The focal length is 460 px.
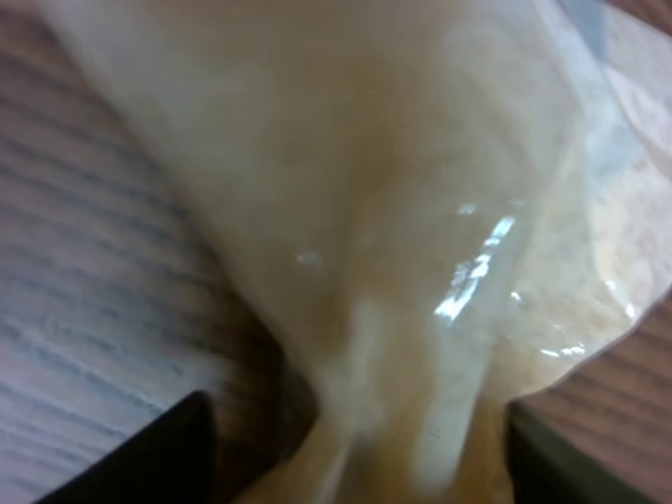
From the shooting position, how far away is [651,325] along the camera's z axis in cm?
13.8

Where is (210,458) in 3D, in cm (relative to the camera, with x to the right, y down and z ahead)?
(-2.6, 4.3, 9.5)

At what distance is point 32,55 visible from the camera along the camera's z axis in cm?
9.1

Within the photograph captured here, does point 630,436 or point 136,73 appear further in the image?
point 630,436

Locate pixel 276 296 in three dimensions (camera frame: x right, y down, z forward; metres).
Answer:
(-0.014, 0.010, 0.108)

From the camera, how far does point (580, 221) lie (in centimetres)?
11.7

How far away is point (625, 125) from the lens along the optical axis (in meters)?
0.113

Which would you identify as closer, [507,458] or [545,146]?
[507,458]

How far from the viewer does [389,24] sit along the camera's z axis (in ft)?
0.318

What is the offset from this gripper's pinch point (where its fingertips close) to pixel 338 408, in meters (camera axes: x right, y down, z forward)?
(-0.001, 0.003, 0.015)

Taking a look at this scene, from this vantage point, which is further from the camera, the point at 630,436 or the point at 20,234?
the point at 630,436

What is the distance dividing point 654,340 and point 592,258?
0.045 m

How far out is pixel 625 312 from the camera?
12.8 centimetres

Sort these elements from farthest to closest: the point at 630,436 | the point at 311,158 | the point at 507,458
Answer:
the point at 630,436, the point at 311,158, the point at 507,458

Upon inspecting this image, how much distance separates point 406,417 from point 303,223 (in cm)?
5.4

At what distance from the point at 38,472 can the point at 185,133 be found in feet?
0.298

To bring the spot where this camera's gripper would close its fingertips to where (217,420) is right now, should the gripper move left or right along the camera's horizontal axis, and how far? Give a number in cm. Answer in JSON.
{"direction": "left", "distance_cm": 3.3}

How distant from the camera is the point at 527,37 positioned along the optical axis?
0.101 meters

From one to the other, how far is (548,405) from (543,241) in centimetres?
5.5

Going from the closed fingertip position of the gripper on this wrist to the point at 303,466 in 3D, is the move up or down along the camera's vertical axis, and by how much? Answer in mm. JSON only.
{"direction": "down", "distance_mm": 19}

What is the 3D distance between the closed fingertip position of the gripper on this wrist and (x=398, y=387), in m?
0.021

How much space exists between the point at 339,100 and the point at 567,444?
0.078 metres

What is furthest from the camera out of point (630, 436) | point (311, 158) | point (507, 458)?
point (630, 436)

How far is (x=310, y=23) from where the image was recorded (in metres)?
0.094

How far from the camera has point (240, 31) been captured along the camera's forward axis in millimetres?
92

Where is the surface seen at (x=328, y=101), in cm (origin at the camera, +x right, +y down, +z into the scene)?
(-0.2, -3.2, 9.8)

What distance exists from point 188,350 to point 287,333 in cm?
2.5
